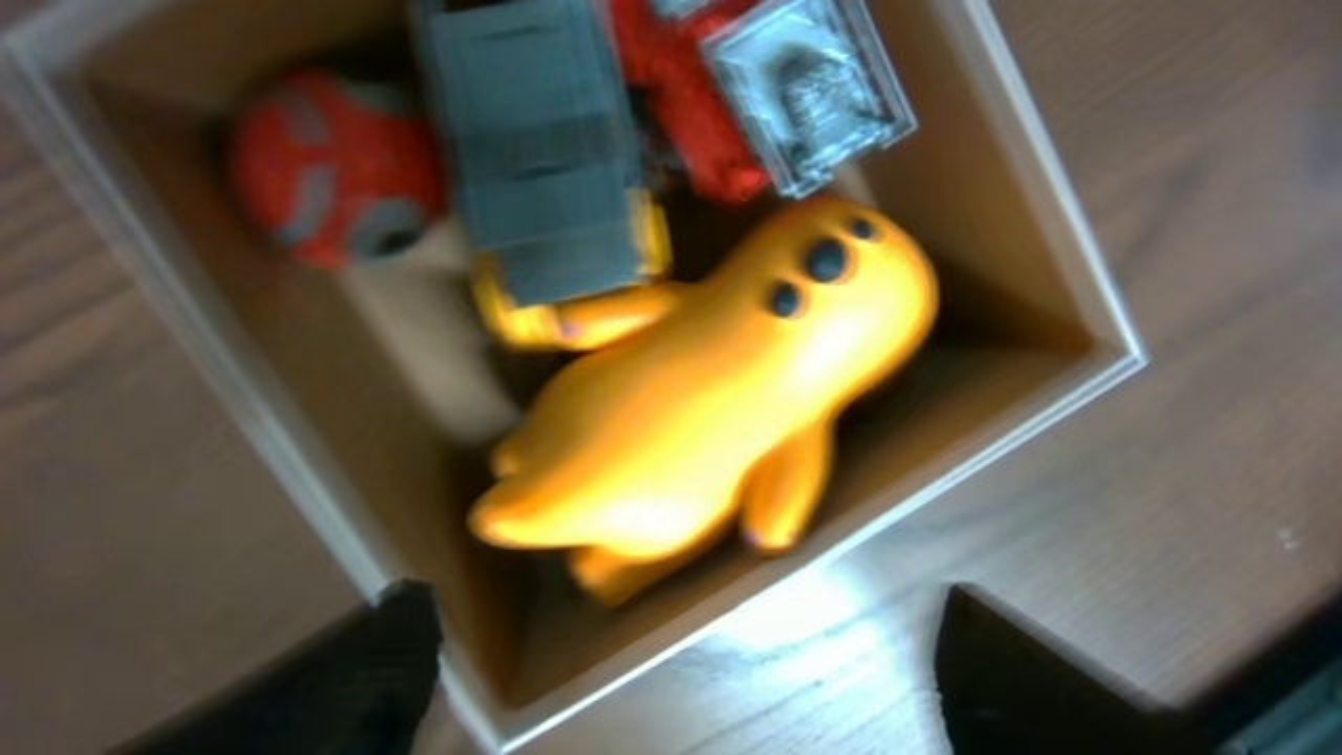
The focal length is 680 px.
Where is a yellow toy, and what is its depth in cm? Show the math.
Location: (713, 389)
Endpoints: (586, 589), (830, 197)
Apparent size = √((830 - 586)² + (589 - 197)²) = 462 px
True size ≈ 12.9 cm
Depth = focal length · true size / apparent size = 680 · 12.9 / 462 = 19.0 cm
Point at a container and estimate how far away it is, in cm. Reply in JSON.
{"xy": [1059, 248], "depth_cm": 16.3}
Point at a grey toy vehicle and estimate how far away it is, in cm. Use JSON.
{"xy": [533, 145], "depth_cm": 17.5}
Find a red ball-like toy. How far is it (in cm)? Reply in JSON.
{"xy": [326, 173], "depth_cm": 17.8}
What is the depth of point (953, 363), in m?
0.218
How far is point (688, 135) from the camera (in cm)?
18.6
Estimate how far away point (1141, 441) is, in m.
0.281
